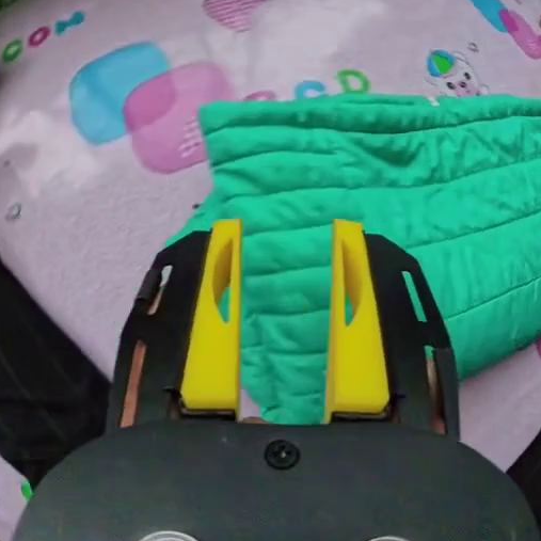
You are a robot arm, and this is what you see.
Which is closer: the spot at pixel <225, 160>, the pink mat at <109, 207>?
the spot at pixel <225, 160>
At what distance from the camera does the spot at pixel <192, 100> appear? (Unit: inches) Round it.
10 inches
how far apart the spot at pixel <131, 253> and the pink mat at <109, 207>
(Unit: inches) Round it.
2 inches
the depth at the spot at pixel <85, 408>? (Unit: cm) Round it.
19 centimeters
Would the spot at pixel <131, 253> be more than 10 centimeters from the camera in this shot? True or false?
true
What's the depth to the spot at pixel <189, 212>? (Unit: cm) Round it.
25 centimeters
